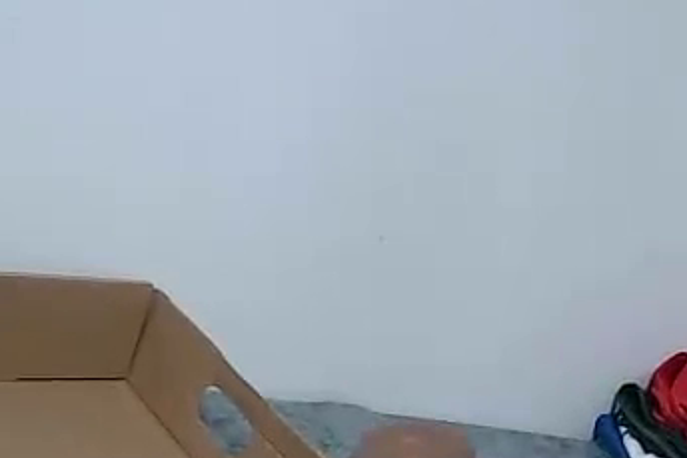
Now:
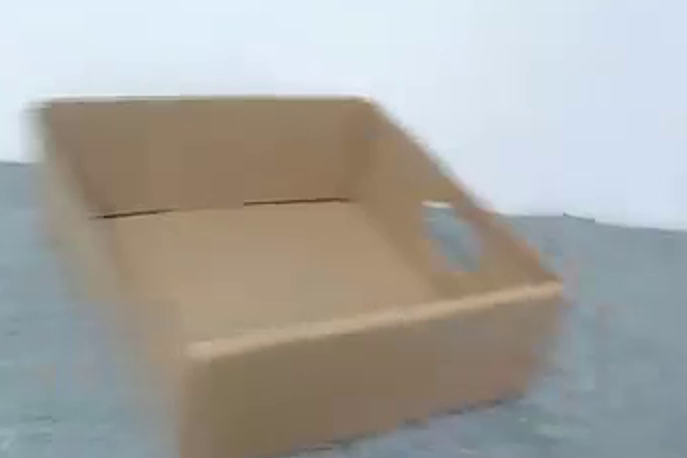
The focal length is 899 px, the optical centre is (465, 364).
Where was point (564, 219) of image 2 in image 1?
[337, 405]
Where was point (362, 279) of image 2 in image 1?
out of view
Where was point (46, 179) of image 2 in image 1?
out of view
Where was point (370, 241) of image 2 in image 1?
[137, 422]
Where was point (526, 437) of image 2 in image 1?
out of view
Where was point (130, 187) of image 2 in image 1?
out of view
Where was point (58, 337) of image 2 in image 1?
out of view
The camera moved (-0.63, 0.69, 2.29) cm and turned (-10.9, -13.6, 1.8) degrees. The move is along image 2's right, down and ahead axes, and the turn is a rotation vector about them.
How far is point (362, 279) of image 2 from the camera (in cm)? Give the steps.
Match in image 1: out of view, so can't triangulate
Estimated depth: about 49.5 cm
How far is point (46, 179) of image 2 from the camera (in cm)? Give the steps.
Match in image 1: out of view, so can't triangulate
Estimated depth: about 40.9 cm
